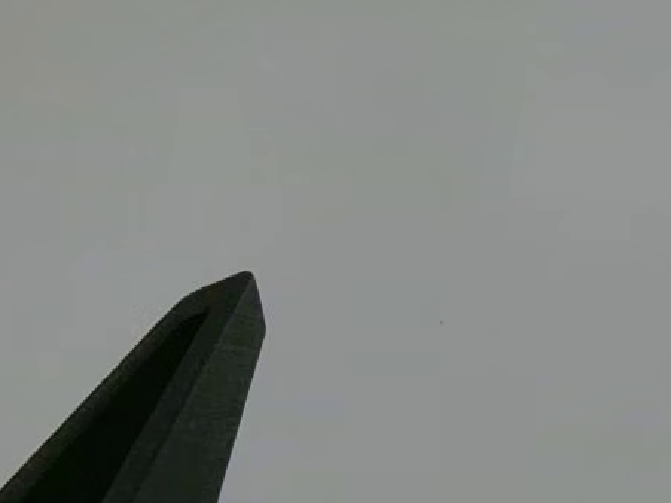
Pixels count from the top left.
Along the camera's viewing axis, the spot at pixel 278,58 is 34.8 cm out.
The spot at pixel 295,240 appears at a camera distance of 27.3 cm.
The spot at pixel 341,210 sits 28.3 cm from the camera.
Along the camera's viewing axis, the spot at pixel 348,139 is 31.2 cm out.
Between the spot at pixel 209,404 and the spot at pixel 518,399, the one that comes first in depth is the spot at pixel 209,404.
